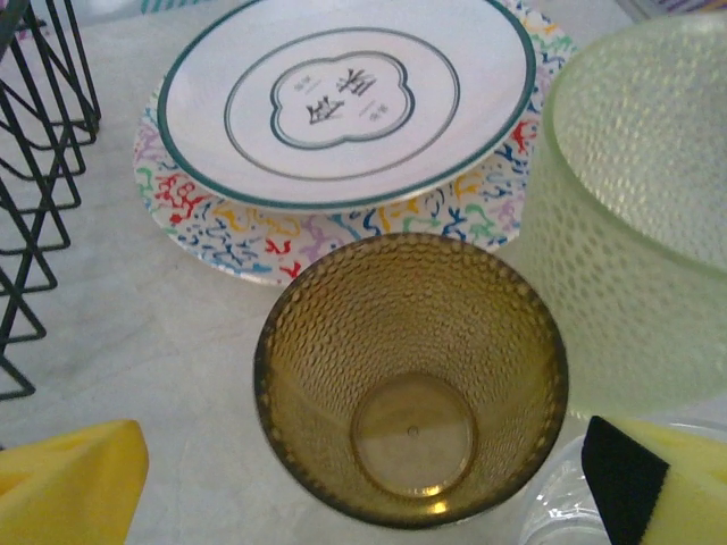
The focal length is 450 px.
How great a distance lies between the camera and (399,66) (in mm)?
260

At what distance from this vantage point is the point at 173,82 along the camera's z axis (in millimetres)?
249

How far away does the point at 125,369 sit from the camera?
0.201 m

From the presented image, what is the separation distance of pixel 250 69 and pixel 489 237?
18.9 centimetres

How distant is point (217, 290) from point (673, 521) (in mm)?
192

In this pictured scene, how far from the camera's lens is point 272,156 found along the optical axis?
23.3 centimetres

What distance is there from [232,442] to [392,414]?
0.218ft

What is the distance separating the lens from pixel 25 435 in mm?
190

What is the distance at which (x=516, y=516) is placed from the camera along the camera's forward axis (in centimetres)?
15.2

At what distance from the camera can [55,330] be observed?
0.712 feet

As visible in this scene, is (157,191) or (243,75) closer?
(157,191)

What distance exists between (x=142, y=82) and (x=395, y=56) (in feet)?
0.625

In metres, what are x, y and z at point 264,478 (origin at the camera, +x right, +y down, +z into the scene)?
(-0.036, 0.078, 0.169)

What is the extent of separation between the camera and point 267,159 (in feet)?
0.760

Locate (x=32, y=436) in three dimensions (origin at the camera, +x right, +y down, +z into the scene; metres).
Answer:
(-0.140, 0.070, 0.190)

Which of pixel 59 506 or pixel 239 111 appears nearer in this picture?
pixel 59 506

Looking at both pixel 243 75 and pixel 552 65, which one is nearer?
pixel 552 65

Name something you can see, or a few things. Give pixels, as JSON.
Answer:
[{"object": "pale-green cup", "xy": [642, 216]}, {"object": "clear cup", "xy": [557, 511]}, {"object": "amber cup", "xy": [411, 380]}]
